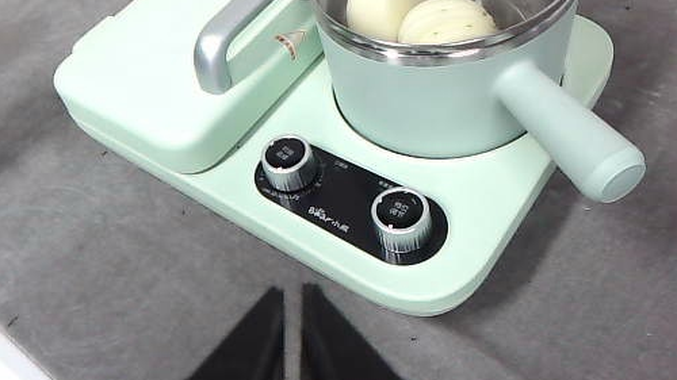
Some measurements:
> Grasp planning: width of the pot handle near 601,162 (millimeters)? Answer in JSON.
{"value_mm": 27}
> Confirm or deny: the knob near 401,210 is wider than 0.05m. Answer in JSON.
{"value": false}
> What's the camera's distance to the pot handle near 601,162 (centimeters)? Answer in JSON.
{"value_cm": 28.2}
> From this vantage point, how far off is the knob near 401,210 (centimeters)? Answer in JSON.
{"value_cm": 34.8}
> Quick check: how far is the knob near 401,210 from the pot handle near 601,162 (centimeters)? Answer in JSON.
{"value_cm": 10.7}
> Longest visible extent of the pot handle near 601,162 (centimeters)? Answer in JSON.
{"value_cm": 8.6}
